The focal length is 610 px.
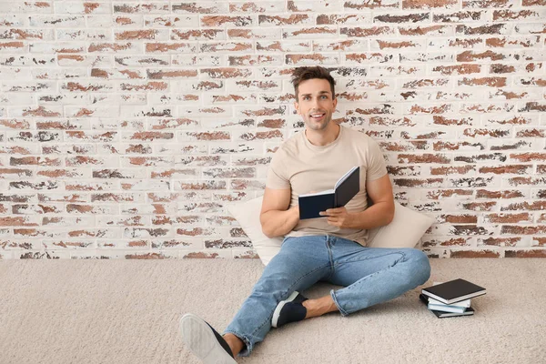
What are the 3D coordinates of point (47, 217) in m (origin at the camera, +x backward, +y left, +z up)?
(-3.57, 1.32, -0.21)

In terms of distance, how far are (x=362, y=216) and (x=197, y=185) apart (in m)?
0.99

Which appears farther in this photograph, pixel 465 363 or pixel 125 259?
pixel 125 259

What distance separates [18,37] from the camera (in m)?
3.36

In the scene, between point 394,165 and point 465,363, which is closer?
point 465,363

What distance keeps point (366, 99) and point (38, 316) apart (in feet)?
6.60

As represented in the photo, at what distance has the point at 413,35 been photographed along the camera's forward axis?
331cm

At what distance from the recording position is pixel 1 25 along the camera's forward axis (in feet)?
11.0

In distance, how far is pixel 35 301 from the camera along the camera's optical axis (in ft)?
9.80

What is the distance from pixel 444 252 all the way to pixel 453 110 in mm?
826

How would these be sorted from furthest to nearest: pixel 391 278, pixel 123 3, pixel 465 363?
pixel 123 3, pixel 391 278, pixel 465 363

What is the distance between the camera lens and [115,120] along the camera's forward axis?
11.3 ft

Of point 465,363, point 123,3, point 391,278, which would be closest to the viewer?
point 465,363

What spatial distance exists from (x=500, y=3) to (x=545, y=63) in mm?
410

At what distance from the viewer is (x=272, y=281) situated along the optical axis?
9.06 ft

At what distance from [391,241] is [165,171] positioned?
1.33m

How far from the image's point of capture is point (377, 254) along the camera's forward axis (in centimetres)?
299

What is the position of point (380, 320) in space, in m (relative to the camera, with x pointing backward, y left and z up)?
(-2.72, -0.48, -0.62)

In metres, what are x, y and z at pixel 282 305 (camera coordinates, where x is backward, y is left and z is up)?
(-2.66, -0.04, -0.54)

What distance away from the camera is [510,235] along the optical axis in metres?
3.53

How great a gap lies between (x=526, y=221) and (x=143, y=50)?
2.38 meters

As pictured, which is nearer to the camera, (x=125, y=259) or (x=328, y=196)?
(x=328, y=196)

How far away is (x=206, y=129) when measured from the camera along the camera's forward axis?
3439 mm
